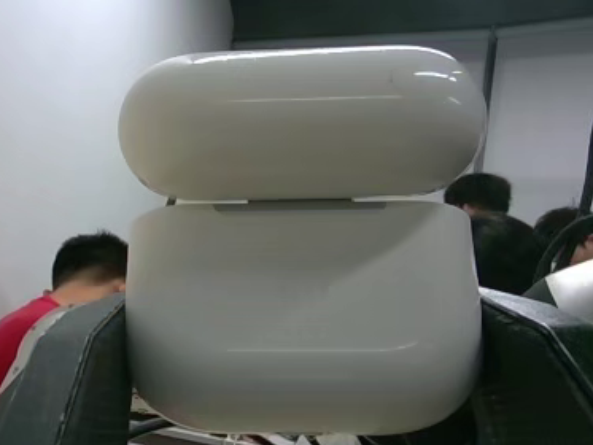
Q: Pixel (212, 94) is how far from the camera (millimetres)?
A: It's roughly 84 mm from the lens.
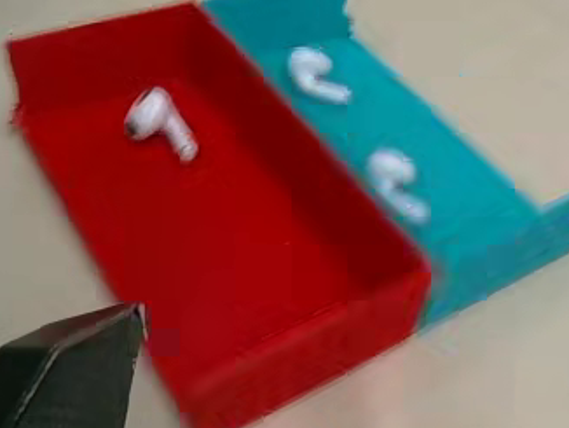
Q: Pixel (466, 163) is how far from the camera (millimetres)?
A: It's roughly 277 mm from the lens.
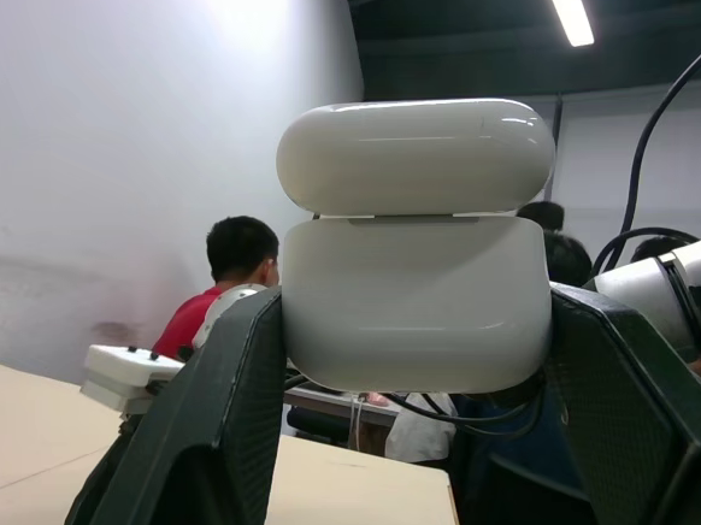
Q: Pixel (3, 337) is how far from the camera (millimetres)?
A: It's roughly 842 mm from the lens.
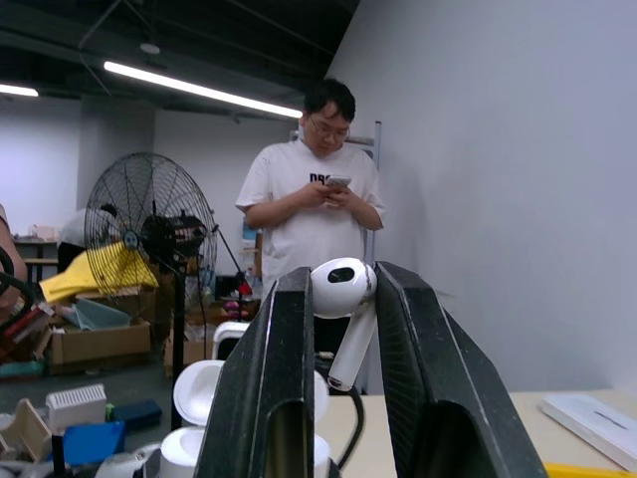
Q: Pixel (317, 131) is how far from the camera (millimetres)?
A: It's roughly 1238 mm from the lens.
